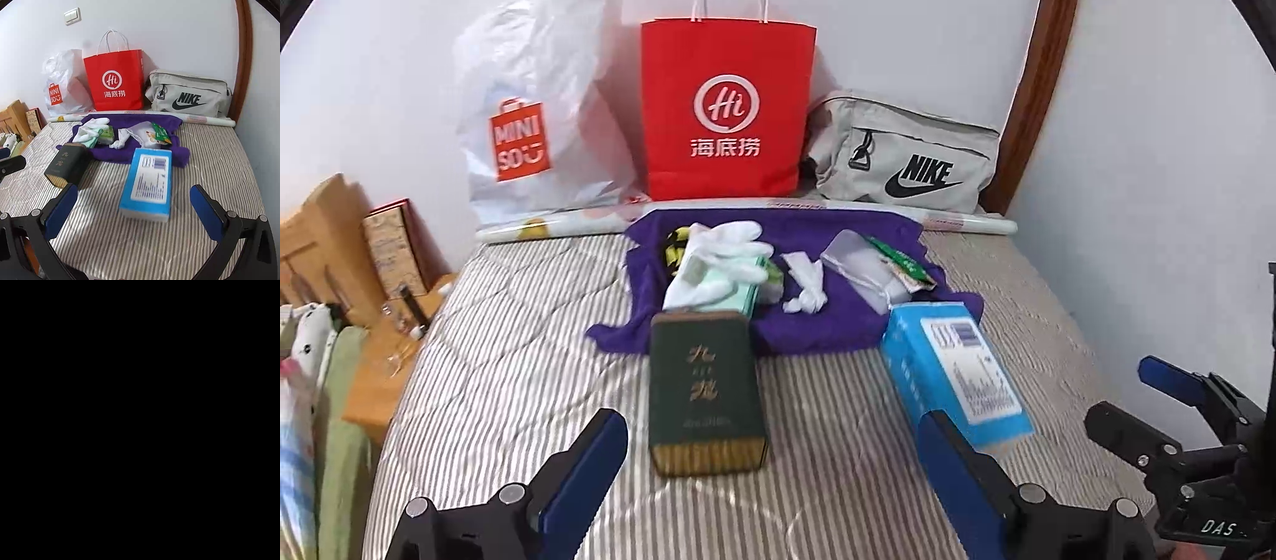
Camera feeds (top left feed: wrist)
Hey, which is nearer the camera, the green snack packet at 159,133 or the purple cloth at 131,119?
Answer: green snack packet
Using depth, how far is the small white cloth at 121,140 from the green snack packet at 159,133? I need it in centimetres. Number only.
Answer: 11.6
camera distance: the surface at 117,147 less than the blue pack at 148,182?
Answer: no
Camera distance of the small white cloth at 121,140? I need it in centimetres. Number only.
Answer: 40.6
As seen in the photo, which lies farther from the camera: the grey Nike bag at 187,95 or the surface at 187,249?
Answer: grey Nike bag at 187,95
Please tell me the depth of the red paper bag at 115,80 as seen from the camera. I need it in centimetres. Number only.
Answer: 50.4
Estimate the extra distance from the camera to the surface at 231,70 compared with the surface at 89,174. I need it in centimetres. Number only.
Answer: 13.8
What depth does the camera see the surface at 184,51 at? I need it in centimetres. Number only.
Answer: 47.4
